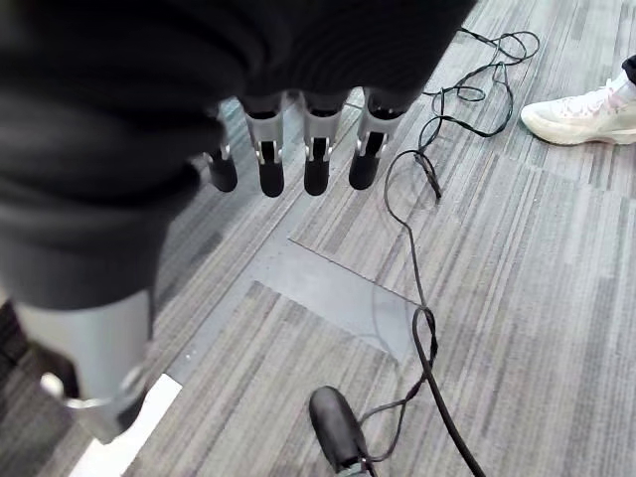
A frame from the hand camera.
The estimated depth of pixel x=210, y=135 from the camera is 7.1 cm.
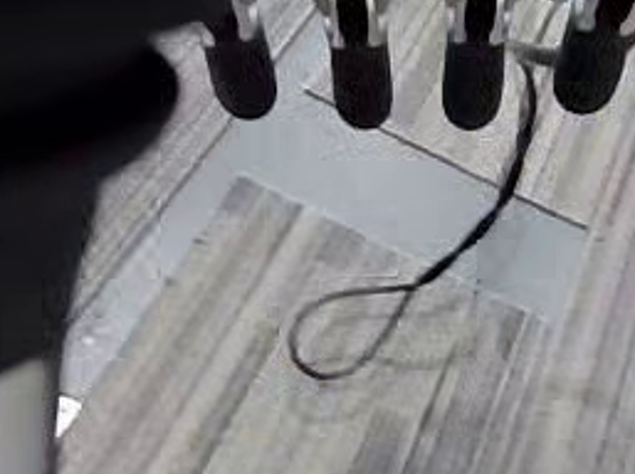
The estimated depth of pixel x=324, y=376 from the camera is 61.8 cm.
